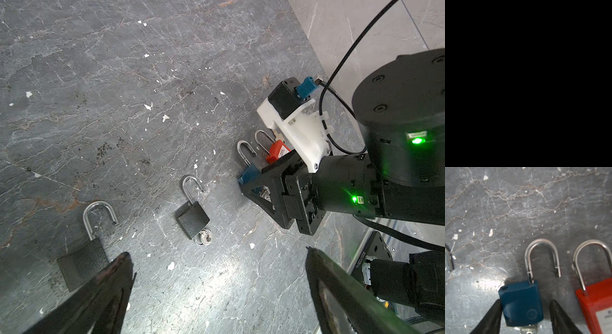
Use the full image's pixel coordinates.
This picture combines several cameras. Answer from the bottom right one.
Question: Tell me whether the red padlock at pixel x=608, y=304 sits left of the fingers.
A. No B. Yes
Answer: A

